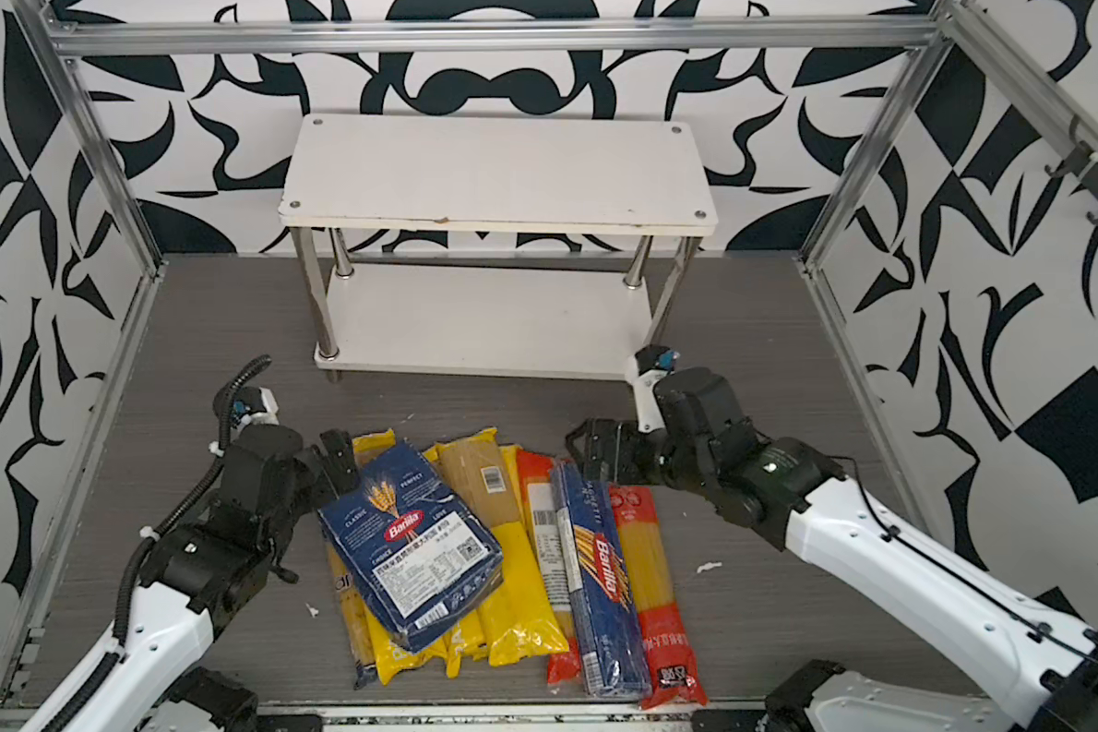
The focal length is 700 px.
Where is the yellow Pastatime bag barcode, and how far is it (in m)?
(524, 621), 0.778 m
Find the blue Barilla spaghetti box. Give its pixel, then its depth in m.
(605, 594), 0.804 m
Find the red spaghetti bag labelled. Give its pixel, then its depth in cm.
(544, 478), 91.8 cm
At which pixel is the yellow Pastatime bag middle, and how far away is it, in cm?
(471, 638), 79.0 cm
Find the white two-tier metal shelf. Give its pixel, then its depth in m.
(531, 247), 1.269 m
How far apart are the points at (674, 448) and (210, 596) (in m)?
0.438
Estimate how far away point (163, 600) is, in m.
0.531
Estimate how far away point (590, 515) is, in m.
0.865
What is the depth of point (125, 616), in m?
0.509
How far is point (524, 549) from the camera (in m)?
0.847
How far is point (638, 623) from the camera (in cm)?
80.4
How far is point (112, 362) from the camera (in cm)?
115.8
